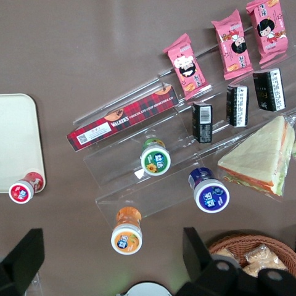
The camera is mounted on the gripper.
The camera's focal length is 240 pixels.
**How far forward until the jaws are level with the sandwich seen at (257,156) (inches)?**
9 inches

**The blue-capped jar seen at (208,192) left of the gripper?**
No

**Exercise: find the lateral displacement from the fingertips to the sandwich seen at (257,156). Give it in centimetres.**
22 centimetres right

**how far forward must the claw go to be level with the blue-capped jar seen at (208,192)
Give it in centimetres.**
23 centimetres

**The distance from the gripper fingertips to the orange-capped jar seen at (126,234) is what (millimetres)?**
278 millimetres

